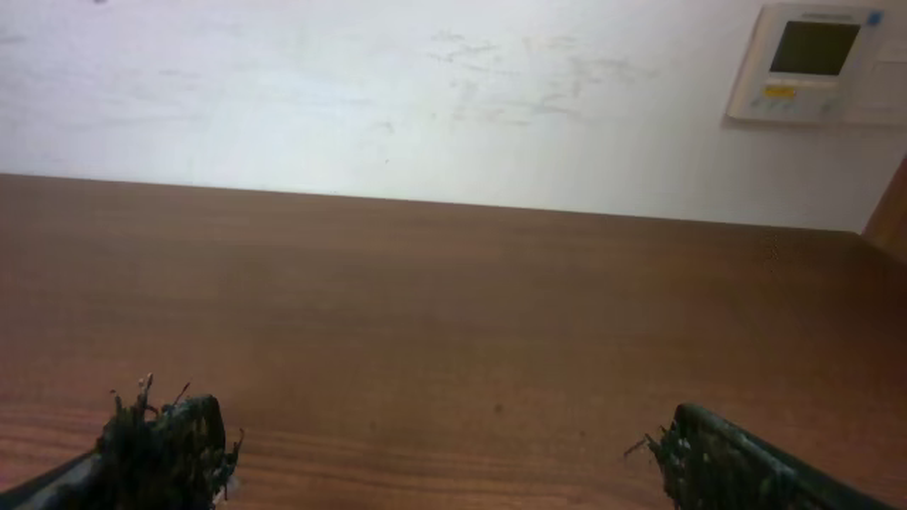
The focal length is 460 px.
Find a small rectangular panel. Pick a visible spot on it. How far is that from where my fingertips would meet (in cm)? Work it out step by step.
Where the fingertips would meet: at (448, 422), depth ≈ 9.5 cm
Small rectangular panel: at (811, 61), depth ≈ 51.8 cm
Ahead = object depth - fingertip depth = 51.8 - 9.5 = 42.3 cm
Right of the fingertips ≈ 41.1 cm
Down from the fingertips ≈ -25.3 cm
Distance = sqrt(ahead^2 + right^2 + down^2) = sqrt(42.3^2 + 41.1^2 + (-25.3)^2) = 64.2 cm
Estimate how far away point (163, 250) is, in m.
0.474
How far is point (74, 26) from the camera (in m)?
0.533
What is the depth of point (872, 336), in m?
0.420
